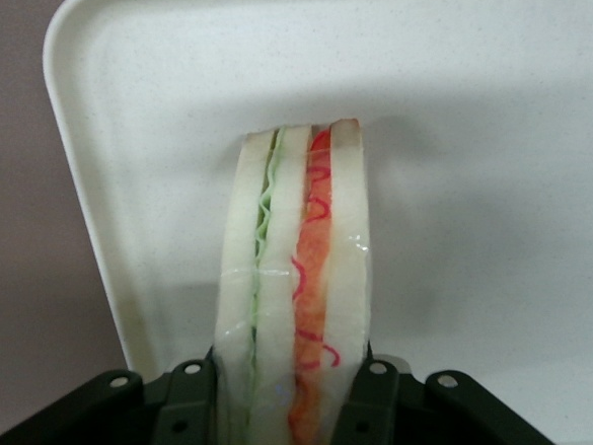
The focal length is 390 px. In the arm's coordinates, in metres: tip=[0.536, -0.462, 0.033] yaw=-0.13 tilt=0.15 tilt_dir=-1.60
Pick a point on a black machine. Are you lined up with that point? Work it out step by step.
Black machine: at (116, 411)
Going straight down, the gripper lands at: (300, 301)
Gap right in the picture: about -0.043 m
Gap up in the picture: about 0.021 m (measured parallel to the ground, though from here the point appears below the landing spot)
Picture right, in the arm's axes = (cos(yaw), sin(yaw)) = (cos(-0.13), sin(-0.13)) = (0.992, -0.130)
Picture up, in the arm's axes = (-sin(yaw), cos(yaw)) = (0.130, 0.992)
Move = gap right * picture right + gap up * picture up = -0.043 * (0.992, -0.130) + 0.021 * (0.130, 0.992) = (-0.040, 0.026) m
New position = tip + move = (0.536, -0.462) + (-0.040, 0.026) = (0.496, -0.436) m
Distance to move = sqrt((-0.040)^2 + 0.026^2) = 0.048 m
Lined up (within 0.02 m)? 0.048 >= 0.02, so no
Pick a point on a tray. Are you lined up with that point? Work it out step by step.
Tray: at (494, 79)
Going straight down, the gripper lands at: (300, 301)
Gap right in the picture: about 0.082 m
Gap up in the picture: about 0.100 m
Picture right, in the arm's axes = (cos(yaw), sin(yaw)) = (cos(-0.13), sin(-0.13)) = (0.992, -0.130)
Picture up, in the arm's axes = (-sin(yaw), cos(yaw)) = (0.130, 0.992)
Move = gap right * picture right + gap up * picture up = 0.082 * (0.992, -0.130) + 0.100 * (0.130, 0.992) = (0.094, 0.089) m
New position = tip + move = (0.536, -0.462) + (0.094, 0.089) = (0.630, -0.373) m
Distance to move = sqrt(0.094^2 + 0.089^2) = 0.129 m
Lined up (within 0.02 m)? 0.129 >= 0.02, so no
